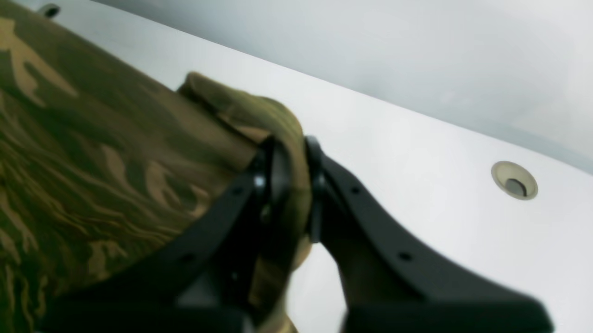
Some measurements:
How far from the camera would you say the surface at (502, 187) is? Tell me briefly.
Estimated at 14.1 inches.
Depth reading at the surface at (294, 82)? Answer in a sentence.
The surface at (294, 82) sits about 17.9 inches away.
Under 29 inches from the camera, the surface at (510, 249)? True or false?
true
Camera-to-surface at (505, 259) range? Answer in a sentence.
It's about 11.9 inches away.
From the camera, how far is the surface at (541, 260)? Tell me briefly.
12.0 inches, roughly.
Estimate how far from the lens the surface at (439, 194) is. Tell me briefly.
13.6 inches, roughly.
